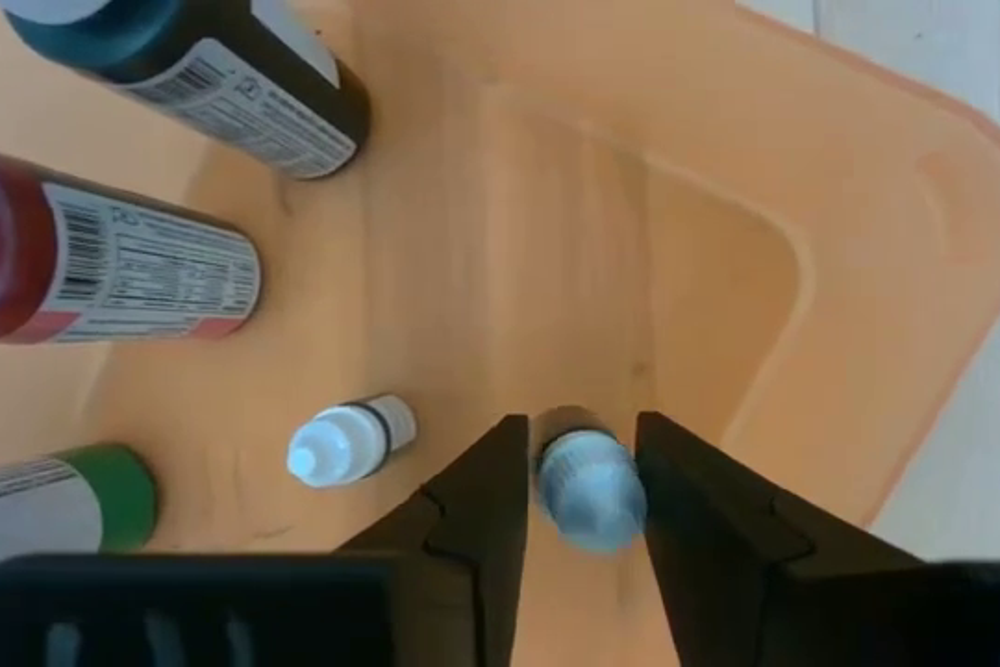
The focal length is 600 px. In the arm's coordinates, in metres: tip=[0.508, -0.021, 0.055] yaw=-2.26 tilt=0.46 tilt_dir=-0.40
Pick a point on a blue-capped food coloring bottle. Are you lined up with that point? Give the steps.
Blue-capped food coloring bottle: at (587, 490)
Going straight down, the gripper lands at: (587, 444)
Error right in the image ≈ 0.001 m
Error up in the image ≈ -0.006 m
Image right, in the arm's axes = (cos(yaw), sin(yaw)) = (cos(-2.26), sin(-2.26)) = (-0.636, -0.772)
Image up, in the arm's axes = (-sin(yaw), cos(yaw)) = (0.772, -0.636)
Move = error right × image right + error up × image up = 0.001 × (-0.636, -0.772) + (-0.006) × (0.772, -0.636) = (-0.005, 0.003) m
Goal = tip + move = (0.508, -0.021) + (-0.005, 0.003) = (0.503, -0.018) m
Distance to move = √((-0.005)² + 0.003²) = 0.006 m
Lined up (within 0.02 m)? 0.006 < 0.02, so yes
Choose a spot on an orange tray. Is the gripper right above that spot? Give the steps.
Orange tray: at (862, 278)
Going straight down, the gripper lands at: (587, 444)
Error right in the image ≈ 0.068 m
Error up in the image ≈ 0.038 m
Image right, in the arm's axes = (cos(yaw), sin(yaw)) = (cos(-2.26), sin(-2.26)) = (-0.636, -0.772)
Image up, in the arm's axes = (-sin(yaw), cos(yaw)) = (0.772, -0.636)
Move = error right × image right + error up × image up = 0.068 × (-0.636, -0.772) + 0.038 × (0.772, -0.636) = (-0.014, -0.077) m
Goal = tip + move = (0.508, -0.021) + (-0.014, -0.077) = (0.494, -0.098) m
Distance to move = √((-0.014)² + (-0.077)²) = 0.078 m
Lined up (within 0.02 m)? 0.078 ≥ 0.02, so no
